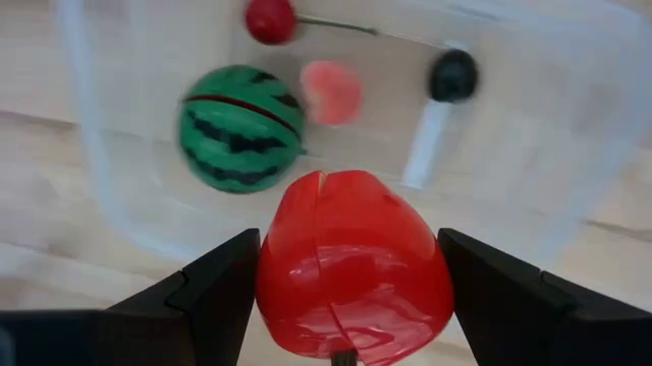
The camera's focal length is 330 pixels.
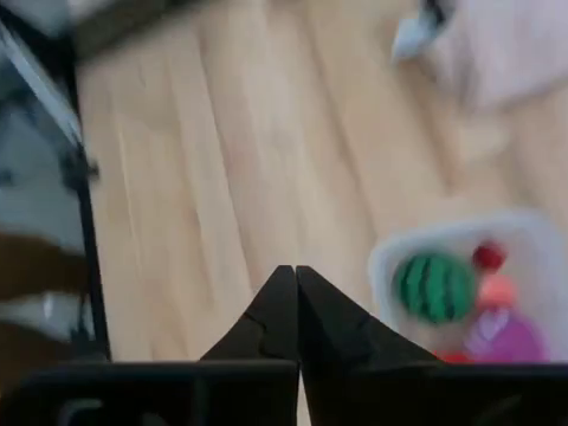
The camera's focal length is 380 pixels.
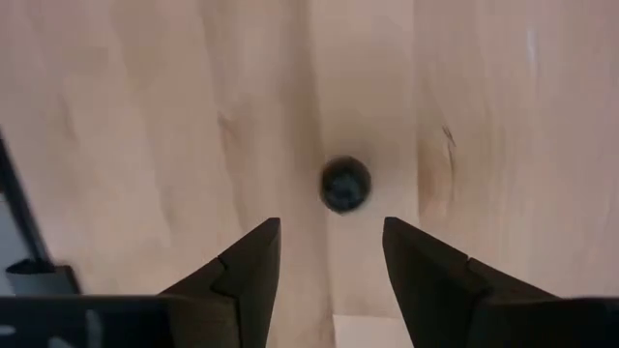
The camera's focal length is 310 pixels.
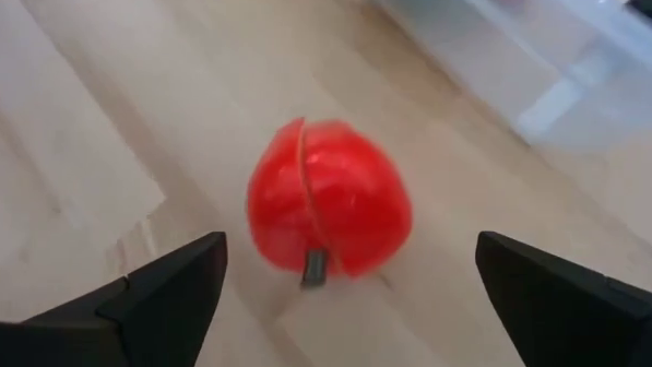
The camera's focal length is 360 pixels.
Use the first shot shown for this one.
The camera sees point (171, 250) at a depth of 26 cm.
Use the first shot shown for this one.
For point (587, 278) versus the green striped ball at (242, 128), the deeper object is point (587, 278).
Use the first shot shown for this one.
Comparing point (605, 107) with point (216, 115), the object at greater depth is point (605, 107).
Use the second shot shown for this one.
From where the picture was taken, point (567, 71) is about 33 cm away.
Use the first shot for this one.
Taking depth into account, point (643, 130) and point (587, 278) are 10 cm apart.
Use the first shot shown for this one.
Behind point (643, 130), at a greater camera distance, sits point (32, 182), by 9 cm.
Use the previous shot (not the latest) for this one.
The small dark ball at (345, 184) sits 13 cm from the camera.
